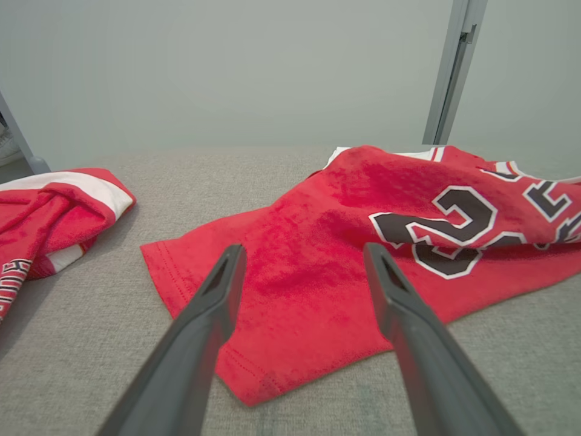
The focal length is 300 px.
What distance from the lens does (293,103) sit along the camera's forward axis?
626 millimetres

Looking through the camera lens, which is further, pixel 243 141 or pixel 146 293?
pixel 243 141

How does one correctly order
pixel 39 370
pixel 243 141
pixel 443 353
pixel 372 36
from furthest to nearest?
pixel 243 141, pixel 372 36, pixel 39 370, pixel 443 353

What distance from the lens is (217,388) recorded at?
0.159 meters

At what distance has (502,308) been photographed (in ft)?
0.585

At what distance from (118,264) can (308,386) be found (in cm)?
16.7

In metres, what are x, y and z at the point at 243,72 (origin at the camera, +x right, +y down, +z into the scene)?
(-0.094, -0.289, 0.592)

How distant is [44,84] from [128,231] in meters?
0.576

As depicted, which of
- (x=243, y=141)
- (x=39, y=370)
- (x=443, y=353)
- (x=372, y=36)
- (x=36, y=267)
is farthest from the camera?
(x=243, y=141)

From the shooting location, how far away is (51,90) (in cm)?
62.0

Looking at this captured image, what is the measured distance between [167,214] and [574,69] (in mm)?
810

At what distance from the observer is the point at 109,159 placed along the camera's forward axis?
1.362ft

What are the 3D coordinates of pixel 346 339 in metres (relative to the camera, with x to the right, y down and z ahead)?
(0.032, 0.069, 0.169)

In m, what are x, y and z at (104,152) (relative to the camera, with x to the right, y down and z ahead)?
(-0.431, -0.151, 0.709)

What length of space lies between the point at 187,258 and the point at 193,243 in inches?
0.56

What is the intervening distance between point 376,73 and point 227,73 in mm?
298

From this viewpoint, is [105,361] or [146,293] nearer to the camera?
[105,361]

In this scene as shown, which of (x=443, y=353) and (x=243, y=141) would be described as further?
(x=243, y=141)

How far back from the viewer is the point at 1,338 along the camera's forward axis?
190 mm

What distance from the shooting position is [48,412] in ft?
0.512

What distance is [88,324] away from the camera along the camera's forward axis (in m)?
0.194

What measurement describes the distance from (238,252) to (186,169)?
296mm

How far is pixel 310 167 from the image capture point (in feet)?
1.133
